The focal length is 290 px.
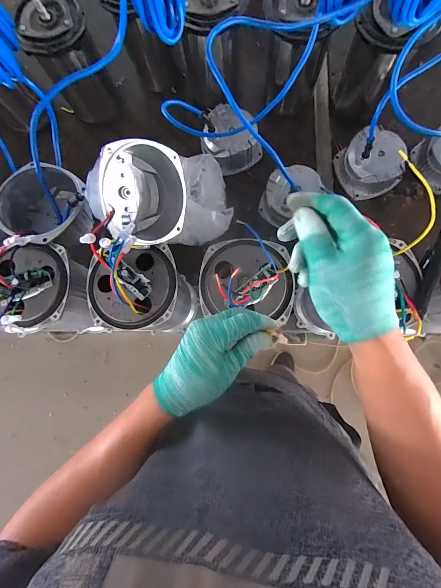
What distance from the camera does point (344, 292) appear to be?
248mm

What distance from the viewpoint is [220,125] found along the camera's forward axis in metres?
0.622

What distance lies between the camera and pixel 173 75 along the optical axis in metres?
0.708

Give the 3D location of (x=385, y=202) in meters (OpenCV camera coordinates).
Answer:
(0.374, -0.208, 0.657)

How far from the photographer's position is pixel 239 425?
0.316 meters

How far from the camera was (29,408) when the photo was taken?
175.5 cm

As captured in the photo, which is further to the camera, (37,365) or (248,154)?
(37,365)

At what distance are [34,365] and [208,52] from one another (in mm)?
1660

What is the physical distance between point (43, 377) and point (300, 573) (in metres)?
1.746

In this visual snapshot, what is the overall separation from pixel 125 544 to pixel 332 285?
0.241 metres

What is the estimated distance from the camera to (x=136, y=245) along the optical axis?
0.417 meters

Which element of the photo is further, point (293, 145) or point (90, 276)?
point (293, 145)

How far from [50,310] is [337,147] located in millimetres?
695

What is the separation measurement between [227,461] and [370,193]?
0.631 m

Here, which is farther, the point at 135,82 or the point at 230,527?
the point at 135,82

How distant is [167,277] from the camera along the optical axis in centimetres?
42.0

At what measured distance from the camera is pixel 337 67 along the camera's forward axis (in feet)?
2.336

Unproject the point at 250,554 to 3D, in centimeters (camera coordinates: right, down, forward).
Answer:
(1.9, 16.6, 18.4)

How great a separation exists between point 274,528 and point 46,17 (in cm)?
83.9

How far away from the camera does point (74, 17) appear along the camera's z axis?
0.542 m

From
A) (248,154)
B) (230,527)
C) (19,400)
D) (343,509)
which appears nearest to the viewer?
(230,527)

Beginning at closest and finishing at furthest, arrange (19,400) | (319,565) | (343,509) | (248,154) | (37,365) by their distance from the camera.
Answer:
(319,565) → (343,509) → (248,154) → (37,365) → (19,400)

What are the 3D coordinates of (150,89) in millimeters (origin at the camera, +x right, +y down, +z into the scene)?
(-175, -515, 728)
